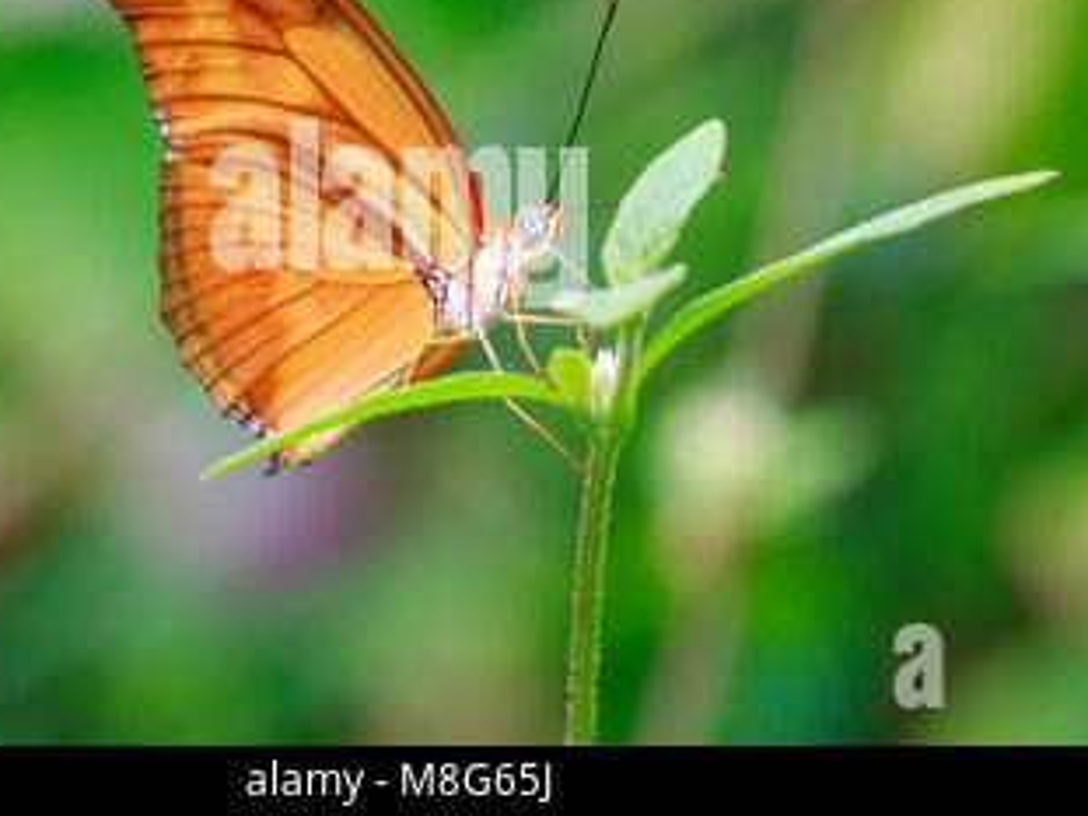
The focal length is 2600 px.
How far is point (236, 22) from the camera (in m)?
0.23
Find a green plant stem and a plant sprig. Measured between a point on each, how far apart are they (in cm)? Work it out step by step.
Green plant stem: at (589, 590), depth ~ 16.8 cm
Plant sprig: at (631, 351), depth ~ 17.6 cm
Gap in the image plane ~ 1.5 cm
Depth gap = 17.6 - 16.8 = 0.8 cm
Straight-line distance = sqrt(gap in the image plane**2 + depth gap**2) = sqrt(1.5**2 + 0.8**2) = 1.7 cm
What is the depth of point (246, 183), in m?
0.24
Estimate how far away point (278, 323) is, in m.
0.25
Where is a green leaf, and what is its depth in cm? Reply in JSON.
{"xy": [823, 253], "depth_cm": 16.5}
